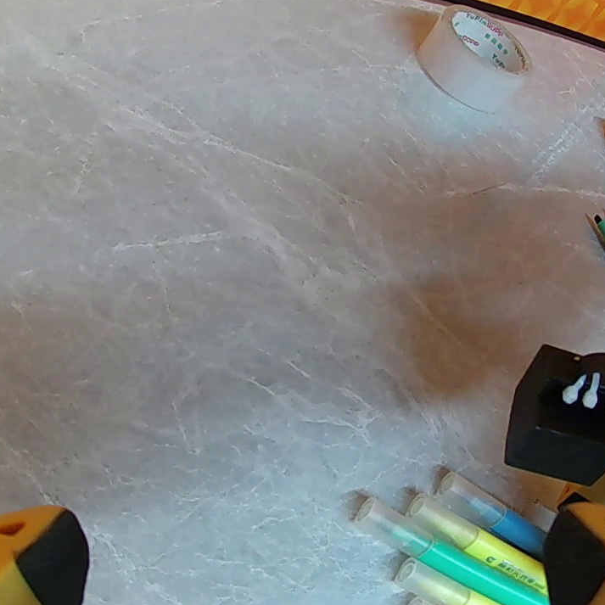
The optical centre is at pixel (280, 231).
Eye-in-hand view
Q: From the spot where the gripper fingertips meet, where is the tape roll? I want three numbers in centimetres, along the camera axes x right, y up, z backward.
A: [14.0, 19.4, -31.6]
